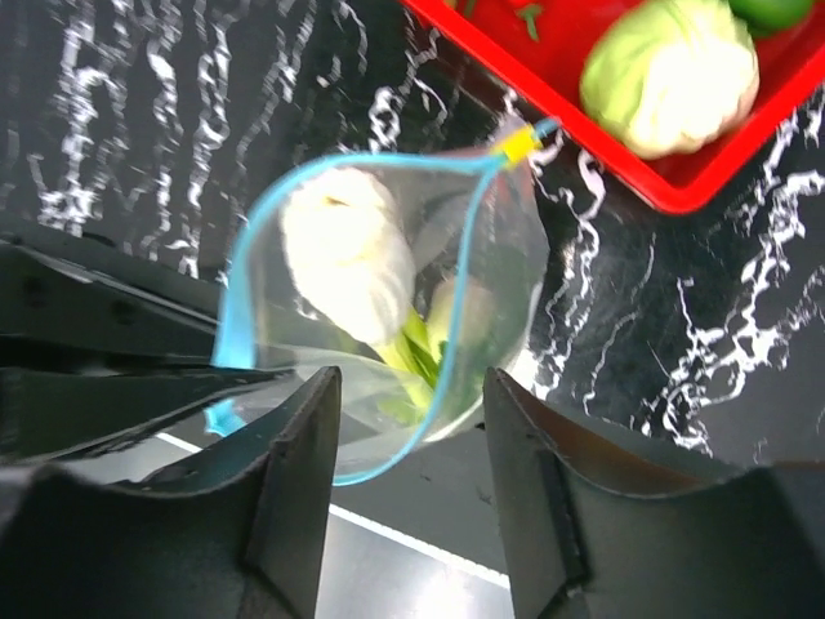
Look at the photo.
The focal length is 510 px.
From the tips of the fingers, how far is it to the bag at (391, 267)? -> 5 centimeters
